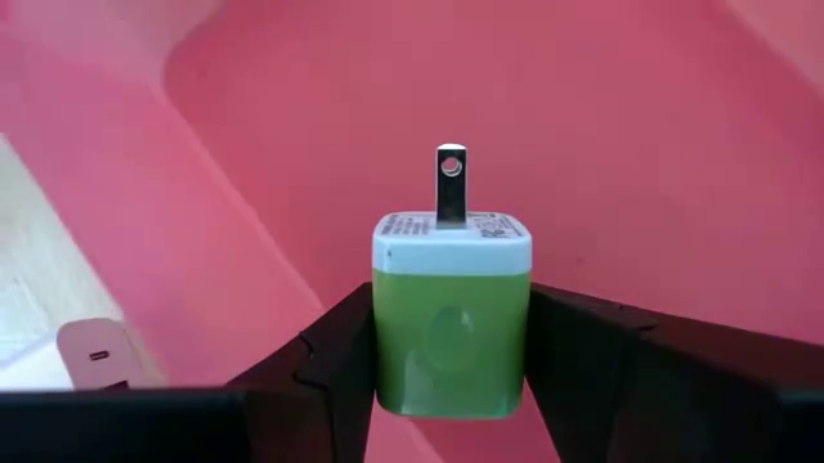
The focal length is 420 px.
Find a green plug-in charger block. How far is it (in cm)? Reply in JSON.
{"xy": [451, 255], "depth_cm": 8.0}
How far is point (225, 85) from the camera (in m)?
0.157
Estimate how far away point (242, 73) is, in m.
0.156
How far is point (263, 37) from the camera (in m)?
0.156
